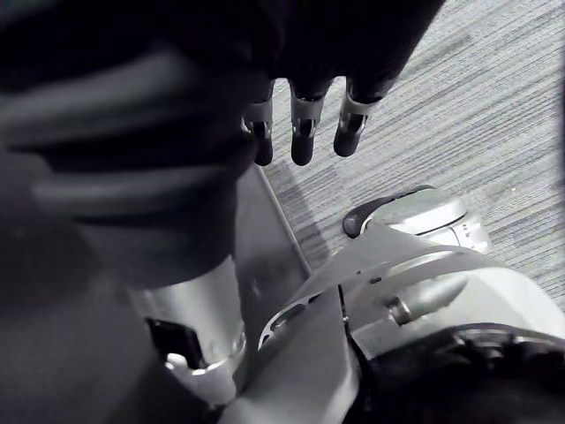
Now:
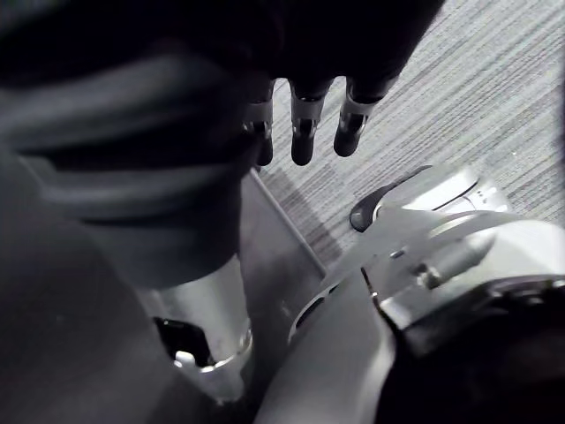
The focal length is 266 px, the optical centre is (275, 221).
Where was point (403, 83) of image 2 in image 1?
[419, 100]
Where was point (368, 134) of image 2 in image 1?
[376, 143]
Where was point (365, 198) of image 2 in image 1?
[362, 205]
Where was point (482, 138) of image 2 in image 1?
[485, 168]
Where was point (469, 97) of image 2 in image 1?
[480, 126]
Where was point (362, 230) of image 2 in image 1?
[352, 237]
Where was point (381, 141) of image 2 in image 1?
[388, 153]
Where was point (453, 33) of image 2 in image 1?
[476, 60]
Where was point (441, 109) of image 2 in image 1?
[451, 132]
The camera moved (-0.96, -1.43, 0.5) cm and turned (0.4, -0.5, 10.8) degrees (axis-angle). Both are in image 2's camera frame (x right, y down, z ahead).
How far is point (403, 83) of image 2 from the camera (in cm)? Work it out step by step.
Match in image 1: (419, 100)
Lens distortion: small
With the camera's turn undone = (419, 100) rotated by (-0.4, 0.5, -10.8) degrees = (396, 77)
Disparity in x = 396 − 403 = -7 px, too small to triangulate
Depth by eye ≈ 53.5 cm
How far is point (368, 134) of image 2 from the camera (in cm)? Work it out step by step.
Match in image 1: (376, 143)
Lens distortion: small
With the camera's turn undone = (376, 143) rotated by (-0.4, 0.5, -10.8) degrees = (362, 127)
Disparity in y = 127 − 134 = -7 px, too small to triangulate
Depth by eye ≈ 56.0 cm
